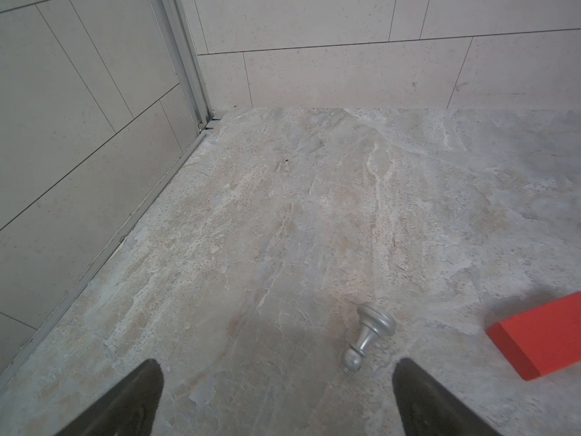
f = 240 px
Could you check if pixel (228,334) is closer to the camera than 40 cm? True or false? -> true
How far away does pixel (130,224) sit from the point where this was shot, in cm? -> 28.3 cm
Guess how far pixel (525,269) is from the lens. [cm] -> 18.1 cm
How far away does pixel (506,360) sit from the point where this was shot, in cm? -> 14.6 cm
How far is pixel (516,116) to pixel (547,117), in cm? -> 2.9 cm
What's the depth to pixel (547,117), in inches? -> 12.1 in
